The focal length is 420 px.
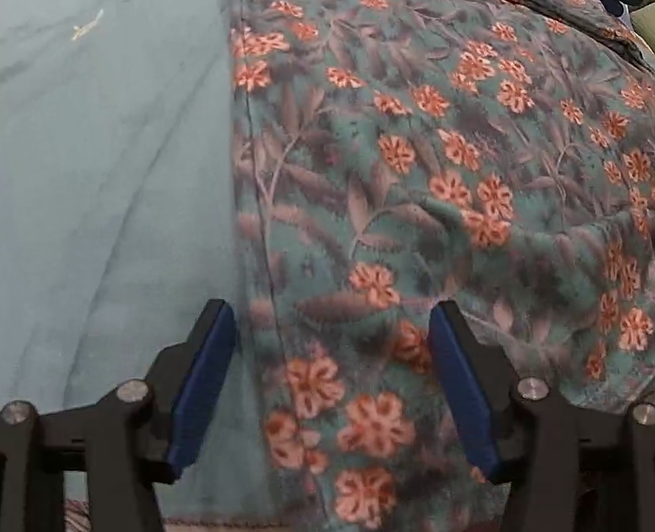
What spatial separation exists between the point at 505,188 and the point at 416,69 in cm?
7.1

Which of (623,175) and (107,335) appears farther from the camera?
(623,175)

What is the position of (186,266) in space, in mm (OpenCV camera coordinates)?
(-45, 1, 128)

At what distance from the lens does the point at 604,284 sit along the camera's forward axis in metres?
0.14

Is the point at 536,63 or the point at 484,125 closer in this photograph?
the point at 484,125

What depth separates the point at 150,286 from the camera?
4.92 inches

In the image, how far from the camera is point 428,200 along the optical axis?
0.455 feet

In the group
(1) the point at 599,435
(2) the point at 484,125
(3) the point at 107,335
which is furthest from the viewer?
(2) the point at 484,125

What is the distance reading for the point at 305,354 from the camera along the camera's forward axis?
11.6cm

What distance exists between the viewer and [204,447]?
11.0cm

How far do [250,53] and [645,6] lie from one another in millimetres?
1747

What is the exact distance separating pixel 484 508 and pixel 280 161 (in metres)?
0.14

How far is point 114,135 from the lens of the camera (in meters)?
0.16

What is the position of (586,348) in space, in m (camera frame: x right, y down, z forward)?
(0.095, 0.034, 0.130)

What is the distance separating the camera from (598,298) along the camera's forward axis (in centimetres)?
13.5

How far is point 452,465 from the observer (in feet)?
0.37

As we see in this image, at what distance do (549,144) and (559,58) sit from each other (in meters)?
0.09

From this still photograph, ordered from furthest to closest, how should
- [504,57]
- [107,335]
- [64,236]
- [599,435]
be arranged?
[504,57] → [64,236] → [107,335] → [599,435]

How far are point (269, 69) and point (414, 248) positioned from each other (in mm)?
98

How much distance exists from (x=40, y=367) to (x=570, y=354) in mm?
183

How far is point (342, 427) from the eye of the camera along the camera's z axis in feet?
0.36

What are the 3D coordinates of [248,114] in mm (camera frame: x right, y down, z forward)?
(-31, -58, 152)
